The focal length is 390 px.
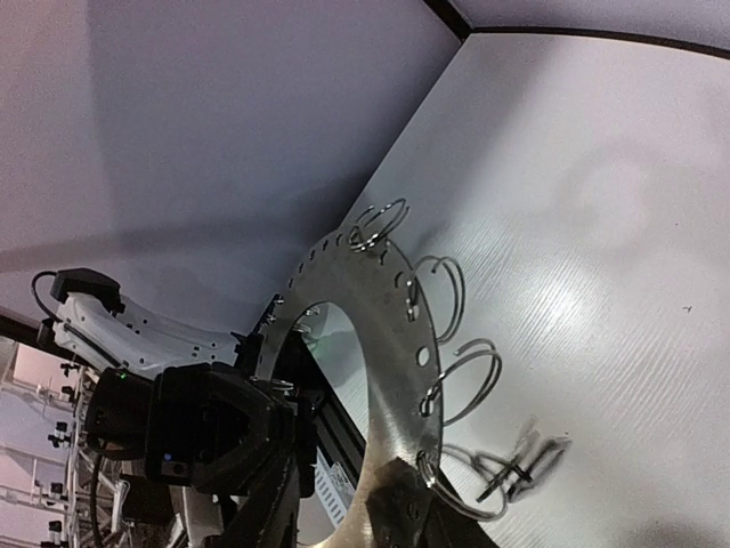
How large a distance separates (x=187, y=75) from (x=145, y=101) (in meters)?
0.085

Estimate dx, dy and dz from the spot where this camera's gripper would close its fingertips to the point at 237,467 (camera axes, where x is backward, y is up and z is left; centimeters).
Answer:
(-5.3, -2.9, 5.0)

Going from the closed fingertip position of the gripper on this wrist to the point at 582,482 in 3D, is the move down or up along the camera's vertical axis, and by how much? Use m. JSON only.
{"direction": "down", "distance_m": 0.146}

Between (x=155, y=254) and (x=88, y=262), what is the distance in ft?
0.458

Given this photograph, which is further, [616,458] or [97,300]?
[97,300]

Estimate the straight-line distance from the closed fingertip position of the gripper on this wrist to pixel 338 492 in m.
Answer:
0.499

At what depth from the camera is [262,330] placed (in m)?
0.843

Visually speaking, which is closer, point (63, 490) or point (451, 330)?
point (451, 330)

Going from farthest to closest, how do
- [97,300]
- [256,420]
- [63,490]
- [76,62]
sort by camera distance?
[63,490] → [76,62] → [97,300] → [256,420]

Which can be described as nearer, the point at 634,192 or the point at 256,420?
the point at 256,420

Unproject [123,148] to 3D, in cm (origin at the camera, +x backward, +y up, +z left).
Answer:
(-57.6, 21.9, 40.3)

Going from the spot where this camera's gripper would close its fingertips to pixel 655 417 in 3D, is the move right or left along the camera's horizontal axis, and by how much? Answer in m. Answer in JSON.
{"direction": "right", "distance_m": 0.275}

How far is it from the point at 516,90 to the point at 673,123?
0.884 ft

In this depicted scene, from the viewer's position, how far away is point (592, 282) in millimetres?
366

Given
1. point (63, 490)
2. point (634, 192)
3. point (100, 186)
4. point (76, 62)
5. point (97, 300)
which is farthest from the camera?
point (63, 490)

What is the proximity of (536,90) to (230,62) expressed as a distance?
51.1 cm

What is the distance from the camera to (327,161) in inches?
29.96

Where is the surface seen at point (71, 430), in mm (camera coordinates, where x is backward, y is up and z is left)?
(-3188, -1666, 3031)

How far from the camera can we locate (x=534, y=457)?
34.3 centimetres

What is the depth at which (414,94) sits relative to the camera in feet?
2.535

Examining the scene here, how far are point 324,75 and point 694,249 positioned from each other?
2.158ft

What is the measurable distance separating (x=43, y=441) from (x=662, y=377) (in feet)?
15.814

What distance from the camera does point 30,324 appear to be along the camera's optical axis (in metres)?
0.609

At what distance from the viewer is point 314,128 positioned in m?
0.718

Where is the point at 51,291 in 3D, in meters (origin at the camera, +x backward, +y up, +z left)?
(-0.386, -0.021, 0.377)

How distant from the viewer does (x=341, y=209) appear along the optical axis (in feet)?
2.707

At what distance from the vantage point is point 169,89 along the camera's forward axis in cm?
56.7
